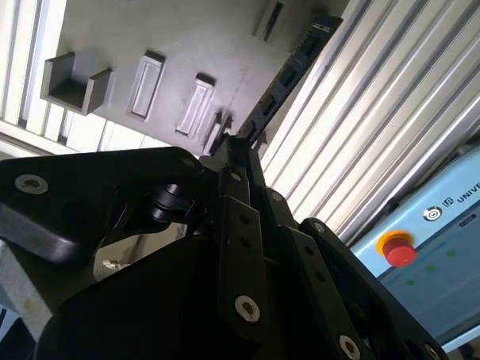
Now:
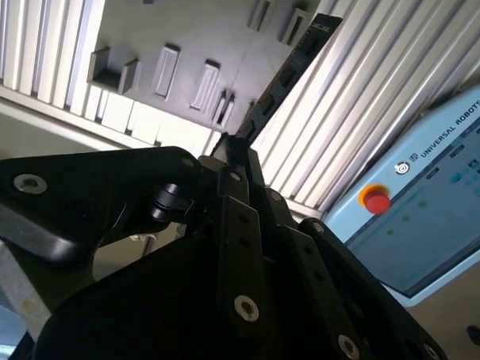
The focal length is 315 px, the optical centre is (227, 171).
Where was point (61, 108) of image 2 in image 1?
[15, 124]
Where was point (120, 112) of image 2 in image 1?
[90, 132]
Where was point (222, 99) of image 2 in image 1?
[217, 123]
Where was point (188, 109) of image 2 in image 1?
[173, 133]
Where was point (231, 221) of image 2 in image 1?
on the gripper
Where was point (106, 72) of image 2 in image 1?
[70, 83]
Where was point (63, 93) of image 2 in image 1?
[17, 106]
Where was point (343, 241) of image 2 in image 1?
hidden
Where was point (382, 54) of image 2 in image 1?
[418, 75]
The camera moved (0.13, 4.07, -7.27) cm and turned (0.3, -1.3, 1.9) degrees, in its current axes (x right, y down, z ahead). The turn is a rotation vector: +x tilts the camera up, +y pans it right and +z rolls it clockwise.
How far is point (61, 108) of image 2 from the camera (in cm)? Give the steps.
Same point in image 1: (15, 124)
Lens distortion: small
With the camera's turn undone = (15, 124) rotated by (-0.3, 1.3, -1.9) degrees = (24, 133)
Disparity in x = 24 − 61 = -37 px
Pixels from centre = 24 − 227 = -203 px
Depth = (focal length × move right − pixels from centre × move ahead) ÷ disparity = (315 × 0.13 − (-203) × (-7.27)) ÷ (-37) = (40.95 − 1475.81) ÷ (-37) = -1434.86 ÷ (-37) = 38.8 cm
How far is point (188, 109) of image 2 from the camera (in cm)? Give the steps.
Same point in image 1: (173, 133)
Lens distortion: small
With the camera's turn undone = (173, 133) rotated by (-0.3, 1.3, -1.9) degrees = (179, 136)
Disparity in y = 136 − 109 = 27 px
Pixels from centre = 136 − 171 = -35 px
Depth = (focal length × move down − pixels from centre × move ahead) ÷ disparity = (315 × 4.07 − (-35) × (-7.27)) ÷ 27 = (1282.05 − 254.45) ÷ 27 = 1027.6 ÷ 27 = 38.1 cm
